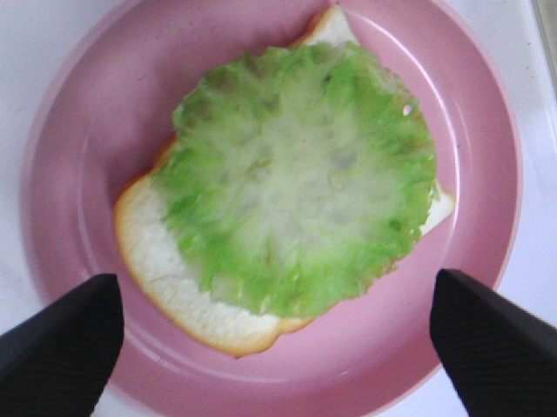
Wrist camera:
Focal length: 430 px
Input: Report the depth value at the spot at (524, 280). No need to be exact. Answer in a sentence.
Output: The depth is 261 millimeters.
Input: Which is farther out, the spot at (485, 254) or the spot at (157, 393)? Tell me briefly.
Output: Farther: the spot at (485, 254)
Input: How far does the spot at (392, 181) lie from the point of view of this shot? No need to be exact. Answer in a sentence.
Output: That's 187 millimeters.
